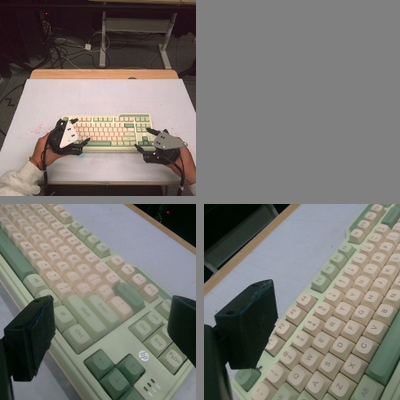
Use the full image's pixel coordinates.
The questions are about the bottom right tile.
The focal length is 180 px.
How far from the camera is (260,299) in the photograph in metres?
0.09

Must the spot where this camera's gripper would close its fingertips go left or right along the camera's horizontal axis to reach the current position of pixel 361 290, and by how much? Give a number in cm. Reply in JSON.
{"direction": "right", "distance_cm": 3.9}

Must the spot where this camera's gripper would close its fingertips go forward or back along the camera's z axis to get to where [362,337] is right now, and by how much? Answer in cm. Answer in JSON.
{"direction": "forward", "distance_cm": 4.5}

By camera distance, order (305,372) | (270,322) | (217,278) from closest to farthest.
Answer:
(270,322) < (305,372) < (217,278)

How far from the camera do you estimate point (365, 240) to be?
8.71 inches

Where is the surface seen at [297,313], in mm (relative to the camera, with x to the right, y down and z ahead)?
(-4, 13, 191)

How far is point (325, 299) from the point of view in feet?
0.62

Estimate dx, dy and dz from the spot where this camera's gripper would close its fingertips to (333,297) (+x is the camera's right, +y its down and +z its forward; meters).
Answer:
(0.010, 0.000, 0.079)

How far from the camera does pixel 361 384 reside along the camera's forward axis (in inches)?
5.07

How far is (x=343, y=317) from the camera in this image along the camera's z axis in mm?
169

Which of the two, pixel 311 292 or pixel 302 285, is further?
pixel 302 285

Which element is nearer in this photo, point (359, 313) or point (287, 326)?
point (359, 313)

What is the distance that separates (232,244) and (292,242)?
1458mm

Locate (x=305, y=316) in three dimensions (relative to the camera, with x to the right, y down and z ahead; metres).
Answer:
(0.005, 0.015, 0.194)

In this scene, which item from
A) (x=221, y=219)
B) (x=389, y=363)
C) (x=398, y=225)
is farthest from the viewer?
(x=221, y=219)

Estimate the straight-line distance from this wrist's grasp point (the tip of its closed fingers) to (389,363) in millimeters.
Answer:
72

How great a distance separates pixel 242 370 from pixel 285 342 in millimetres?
46

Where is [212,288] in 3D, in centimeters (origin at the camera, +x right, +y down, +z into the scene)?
(-19.3, -3.0, 42.6)

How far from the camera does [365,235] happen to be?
222mm

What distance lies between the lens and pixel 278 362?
174mm

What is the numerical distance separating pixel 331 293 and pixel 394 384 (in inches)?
4.09

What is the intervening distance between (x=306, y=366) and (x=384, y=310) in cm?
8.6

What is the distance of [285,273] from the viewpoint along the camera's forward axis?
0.31m

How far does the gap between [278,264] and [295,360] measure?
21.9 cm

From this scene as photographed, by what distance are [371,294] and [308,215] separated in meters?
0.31

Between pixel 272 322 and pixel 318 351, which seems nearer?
pixel 272 322

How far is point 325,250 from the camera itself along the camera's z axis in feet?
0.99
